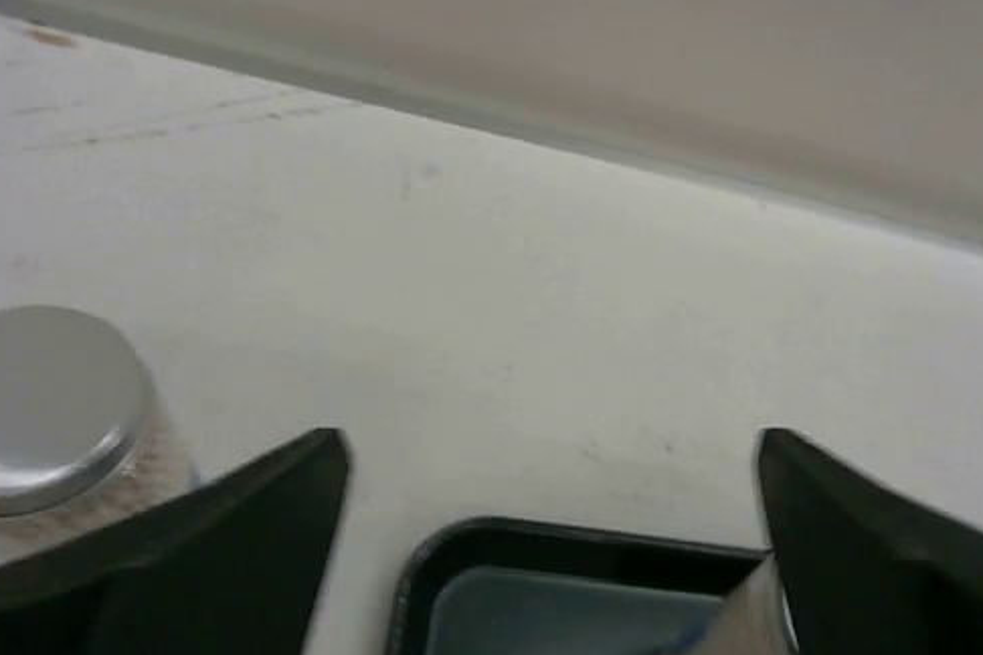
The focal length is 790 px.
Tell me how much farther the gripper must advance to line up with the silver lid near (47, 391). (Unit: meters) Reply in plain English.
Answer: Moving straight along its axis, the tool tip reaches the level of the silver lid near (47, 391) after 0.041 meters.
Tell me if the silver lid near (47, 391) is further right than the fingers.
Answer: nope
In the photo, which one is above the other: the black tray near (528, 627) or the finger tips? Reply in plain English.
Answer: The finger tips appear above the black tray near (528, 627) in the photo.
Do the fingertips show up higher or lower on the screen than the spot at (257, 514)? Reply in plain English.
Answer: The fingertips are higher in the image.
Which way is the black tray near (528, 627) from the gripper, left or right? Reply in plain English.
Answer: Measured against the claw, the black tray near (528, 627) lies left.
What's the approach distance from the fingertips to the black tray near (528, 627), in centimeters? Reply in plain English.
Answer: Depth-wise, along the approach, the black tray near (528, 627) lies in front of the fingers by 4.5 centimeters.
